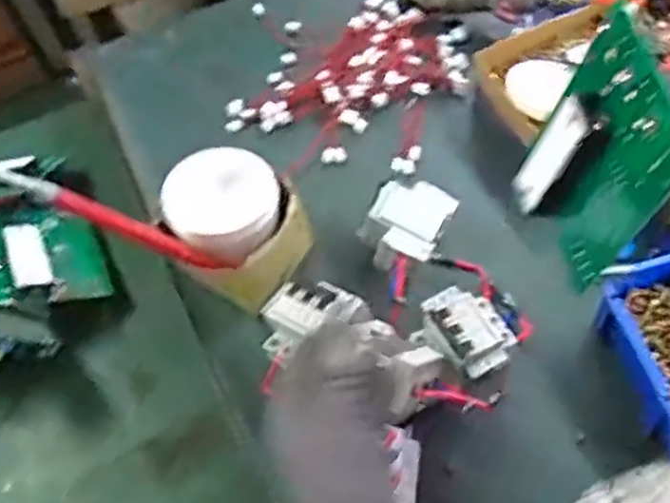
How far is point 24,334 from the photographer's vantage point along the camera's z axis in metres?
0.79

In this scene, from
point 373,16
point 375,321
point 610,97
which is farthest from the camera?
point 373,16

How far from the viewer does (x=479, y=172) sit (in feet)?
2.52

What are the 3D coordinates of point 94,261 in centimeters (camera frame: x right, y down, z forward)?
(-24.0, 0.9, 79.6)

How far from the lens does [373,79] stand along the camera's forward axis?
2.718ft

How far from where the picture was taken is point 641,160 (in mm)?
372

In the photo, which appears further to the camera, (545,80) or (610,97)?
(545,80)

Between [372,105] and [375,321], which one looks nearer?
[375,321]

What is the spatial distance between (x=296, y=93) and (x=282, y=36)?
4.75 inches

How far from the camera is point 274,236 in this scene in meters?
0.67

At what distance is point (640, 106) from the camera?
0.37m

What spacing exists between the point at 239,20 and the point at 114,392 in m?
0.48

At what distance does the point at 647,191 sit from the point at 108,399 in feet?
1.85

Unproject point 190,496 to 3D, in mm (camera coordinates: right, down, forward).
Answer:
(-126, 218, 691)

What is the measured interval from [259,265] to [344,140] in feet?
0.69

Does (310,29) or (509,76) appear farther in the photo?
(310,29)

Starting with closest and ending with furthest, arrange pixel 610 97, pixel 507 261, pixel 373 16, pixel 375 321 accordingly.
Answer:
pixel 610 97 → pixel 375 321 → pixel 507 261 → pixel 373 16

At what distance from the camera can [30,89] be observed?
192.5cm

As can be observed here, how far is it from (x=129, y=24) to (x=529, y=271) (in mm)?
1397

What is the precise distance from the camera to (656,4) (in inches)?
31.10

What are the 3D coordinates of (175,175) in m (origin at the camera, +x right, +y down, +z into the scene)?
(-0.138, -0.067, 0.680)

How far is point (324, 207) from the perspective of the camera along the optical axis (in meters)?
0.76

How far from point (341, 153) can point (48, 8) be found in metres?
1.22
